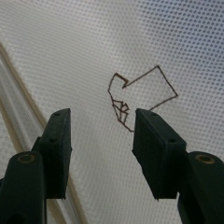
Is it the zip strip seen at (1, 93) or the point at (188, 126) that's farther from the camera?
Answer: The point at (188, 126).
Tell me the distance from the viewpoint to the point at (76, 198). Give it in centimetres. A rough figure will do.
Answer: 16cm.
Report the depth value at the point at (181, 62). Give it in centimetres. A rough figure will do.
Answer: 20cm.
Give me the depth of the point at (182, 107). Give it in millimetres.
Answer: 196mm.
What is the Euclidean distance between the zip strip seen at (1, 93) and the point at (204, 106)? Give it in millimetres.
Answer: 179mm.
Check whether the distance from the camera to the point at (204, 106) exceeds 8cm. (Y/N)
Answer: Y.
